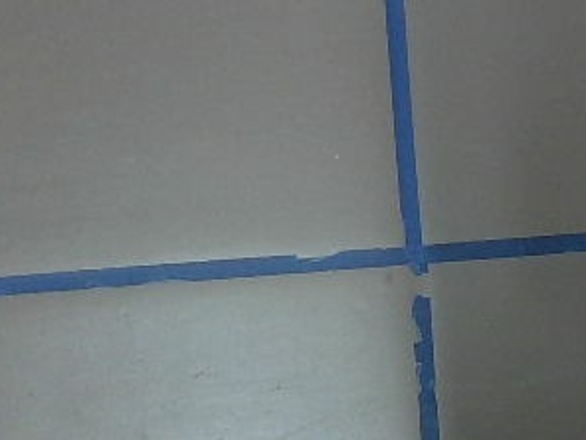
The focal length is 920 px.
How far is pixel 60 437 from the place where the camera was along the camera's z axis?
19.95 inches

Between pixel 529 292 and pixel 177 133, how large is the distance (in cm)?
20.5

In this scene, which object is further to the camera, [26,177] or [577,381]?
[26,177]

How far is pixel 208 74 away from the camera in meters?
0.499

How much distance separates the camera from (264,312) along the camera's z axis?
494 millimetres

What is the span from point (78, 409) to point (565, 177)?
28.7 cm

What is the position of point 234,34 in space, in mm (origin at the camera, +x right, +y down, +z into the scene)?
(-30, -97, 498)

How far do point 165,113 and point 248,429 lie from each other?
17.3 centimetres

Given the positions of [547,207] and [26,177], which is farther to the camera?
[26,177]

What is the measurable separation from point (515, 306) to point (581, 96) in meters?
0.117

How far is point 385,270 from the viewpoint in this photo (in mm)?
486

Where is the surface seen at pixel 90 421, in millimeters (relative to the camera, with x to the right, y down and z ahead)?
(-107, 108, 505)

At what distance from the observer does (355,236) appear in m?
0.489

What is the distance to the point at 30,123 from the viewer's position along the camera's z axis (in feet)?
1.675

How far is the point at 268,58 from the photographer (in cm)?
49.6

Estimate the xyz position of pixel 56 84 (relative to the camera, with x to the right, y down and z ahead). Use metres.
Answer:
(-0.122, -0.070, 0.509)

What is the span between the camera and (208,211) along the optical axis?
1.635 feet

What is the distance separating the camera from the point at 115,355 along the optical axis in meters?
0.504

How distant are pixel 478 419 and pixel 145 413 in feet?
0.583

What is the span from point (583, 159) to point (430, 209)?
8.5cm
